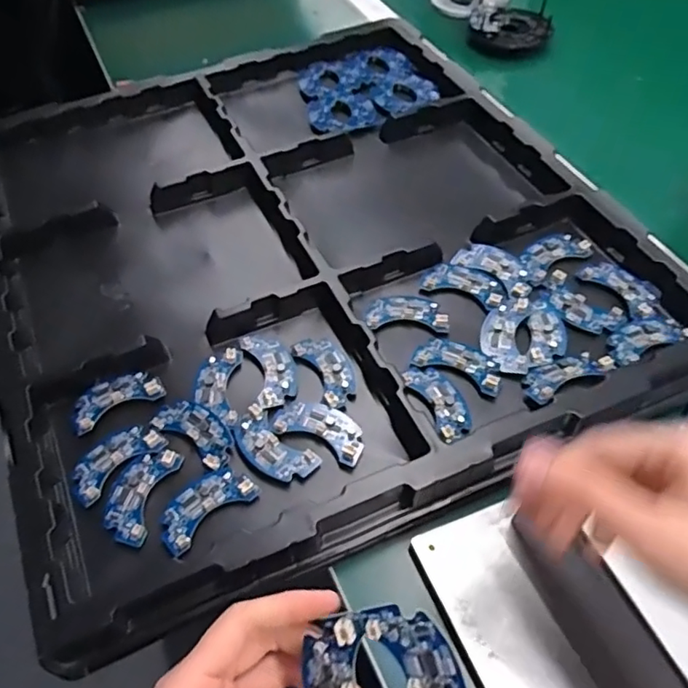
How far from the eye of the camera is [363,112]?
2.004 ft

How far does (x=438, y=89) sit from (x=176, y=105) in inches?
11.10

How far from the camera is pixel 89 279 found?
0.474 meters

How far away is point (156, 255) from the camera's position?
0.497 meters

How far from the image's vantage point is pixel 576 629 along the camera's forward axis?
1.032 feet

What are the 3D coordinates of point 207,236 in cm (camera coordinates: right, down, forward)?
(-12.4, -9.5, 51.2)

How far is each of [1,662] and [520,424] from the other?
117.4 cm

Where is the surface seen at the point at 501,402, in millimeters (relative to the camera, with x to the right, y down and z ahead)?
(109, 43, 408)

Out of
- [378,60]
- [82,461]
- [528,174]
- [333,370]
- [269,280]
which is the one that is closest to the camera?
[82,461]

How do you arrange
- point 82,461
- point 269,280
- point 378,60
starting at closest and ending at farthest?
point 82,461 → point 269,280 → point 378,60

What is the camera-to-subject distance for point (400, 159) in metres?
0.587

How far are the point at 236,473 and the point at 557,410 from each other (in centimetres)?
20.9

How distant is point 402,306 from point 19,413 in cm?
28.5

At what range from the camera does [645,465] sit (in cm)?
24.2

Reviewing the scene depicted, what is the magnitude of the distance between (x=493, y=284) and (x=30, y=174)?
1.484 feet

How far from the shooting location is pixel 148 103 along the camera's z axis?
62.3 cm

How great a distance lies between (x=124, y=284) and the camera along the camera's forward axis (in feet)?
1.567

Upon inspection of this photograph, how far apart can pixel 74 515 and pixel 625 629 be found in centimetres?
32.3

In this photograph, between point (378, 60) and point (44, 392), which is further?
point (378, 60)

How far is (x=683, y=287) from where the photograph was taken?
1.453 feet

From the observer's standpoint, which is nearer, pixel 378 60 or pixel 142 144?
pixel 142 144

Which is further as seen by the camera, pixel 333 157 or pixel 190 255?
pixel 333 157

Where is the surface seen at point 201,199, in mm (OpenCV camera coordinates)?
(-132, -131, 527)
